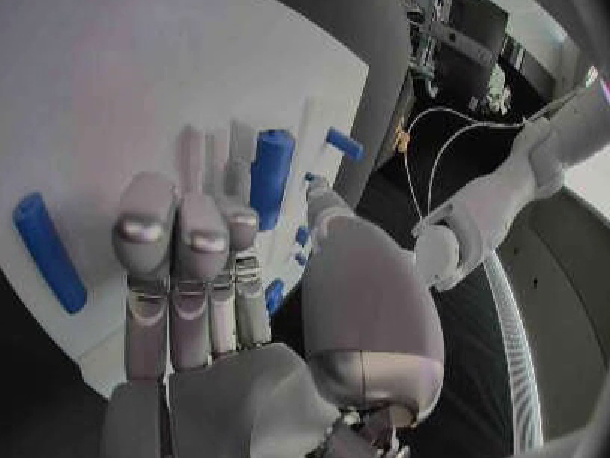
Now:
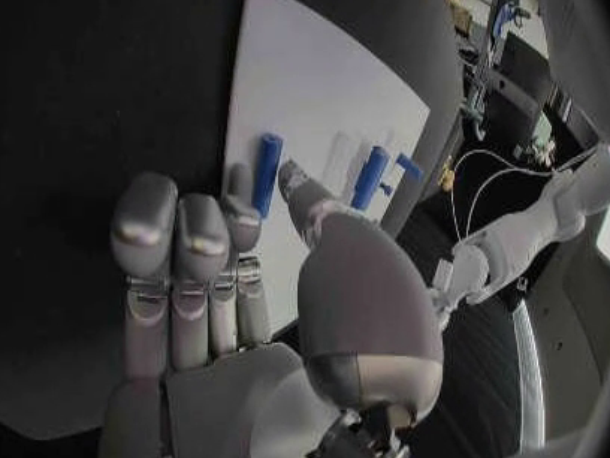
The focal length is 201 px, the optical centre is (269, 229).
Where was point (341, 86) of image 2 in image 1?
[161, 52]
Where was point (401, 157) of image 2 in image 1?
[334, 132]
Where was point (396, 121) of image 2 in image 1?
[315, 85]
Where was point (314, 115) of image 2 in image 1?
[116, 125]
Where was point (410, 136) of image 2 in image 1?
[349, 104]
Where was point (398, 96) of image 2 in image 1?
[309, 47]
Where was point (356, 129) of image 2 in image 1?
[228, 113]
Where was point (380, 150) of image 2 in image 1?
[277, 136]
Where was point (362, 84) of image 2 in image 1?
[217, 36]
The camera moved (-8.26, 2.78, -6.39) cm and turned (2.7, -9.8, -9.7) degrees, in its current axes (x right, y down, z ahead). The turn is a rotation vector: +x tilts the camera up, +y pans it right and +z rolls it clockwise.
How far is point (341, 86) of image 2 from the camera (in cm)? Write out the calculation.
Same point in image 1: (161, 52)
Lens distortion: too large to triangulate
Depth ≈ 14.1 cm
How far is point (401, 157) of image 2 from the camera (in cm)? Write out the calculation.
Same point in image 1: (334, 132)
Lens distortion: too large to triangulate
Depth ≈ 25.5 cm
